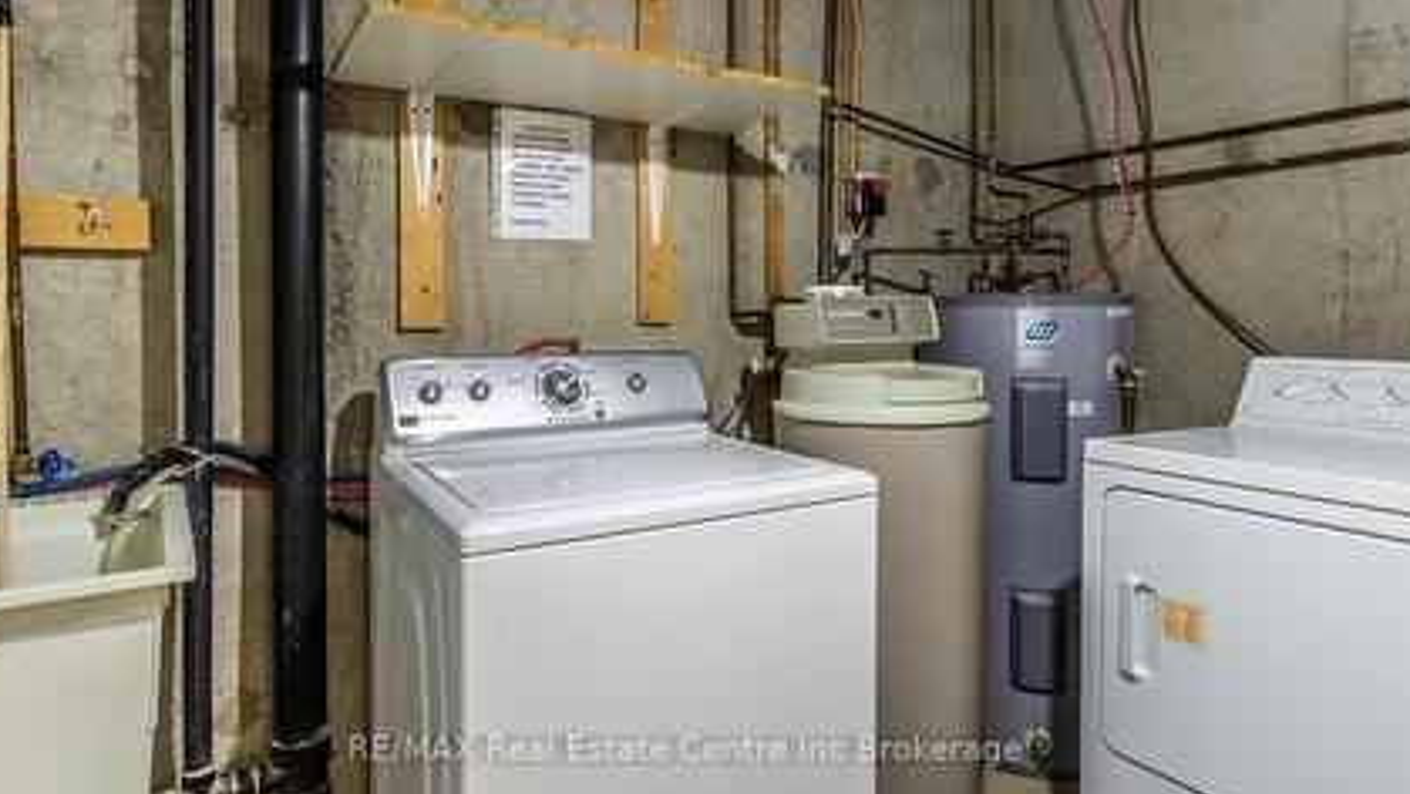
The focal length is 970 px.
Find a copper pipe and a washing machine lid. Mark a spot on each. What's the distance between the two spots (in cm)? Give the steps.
Copper pipe: at (1250, 129), depth ≈ 216.6 cm
Washing machine lid: at (610, 486), depth ≈ 139.0 cm
Difference in the image plane ≈ 150.6 cm
Depth difference = 216.6 - 139.0 = 77.6 cm
Total distance = √(difference in the image plane² + depth difference²) = √(150.6² + 77.6²) = 169.4 cm
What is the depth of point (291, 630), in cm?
162.7
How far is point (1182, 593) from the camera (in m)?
1.53
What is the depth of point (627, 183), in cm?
214.5
